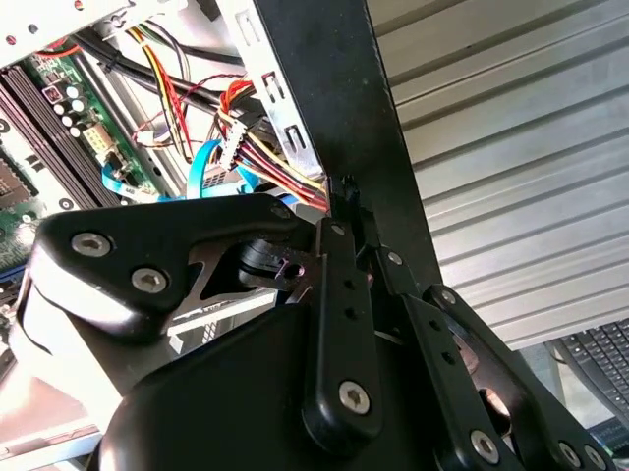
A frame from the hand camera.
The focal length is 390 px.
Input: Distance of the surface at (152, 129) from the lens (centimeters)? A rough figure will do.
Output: 31 cm
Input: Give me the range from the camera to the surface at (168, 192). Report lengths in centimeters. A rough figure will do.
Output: 34 cm
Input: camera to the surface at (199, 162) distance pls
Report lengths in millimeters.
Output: 185 mm
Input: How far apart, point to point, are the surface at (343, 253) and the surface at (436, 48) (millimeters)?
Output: 261 mm
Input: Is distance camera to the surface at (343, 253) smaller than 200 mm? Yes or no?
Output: Yes
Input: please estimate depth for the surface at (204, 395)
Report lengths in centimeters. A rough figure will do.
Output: 6 cm
